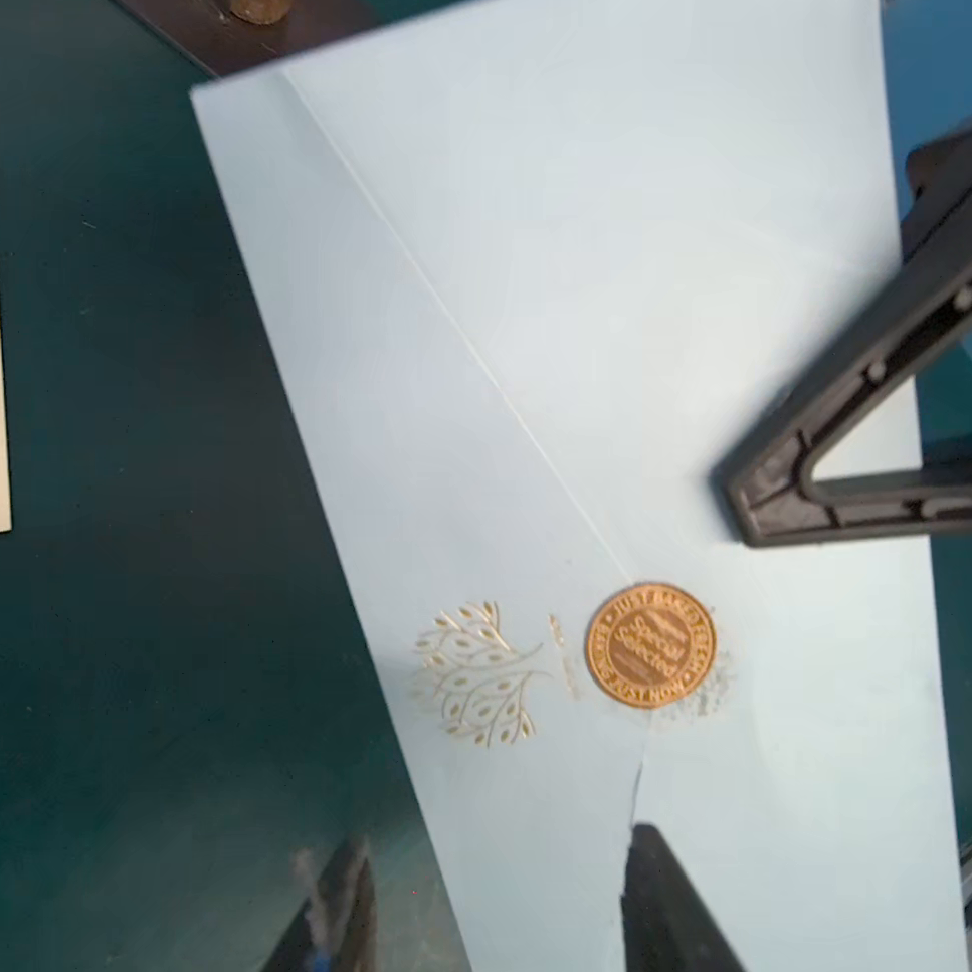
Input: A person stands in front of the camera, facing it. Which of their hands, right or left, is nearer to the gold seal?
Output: Left
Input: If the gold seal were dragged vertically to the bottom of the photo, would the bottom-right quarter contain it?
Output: Yes
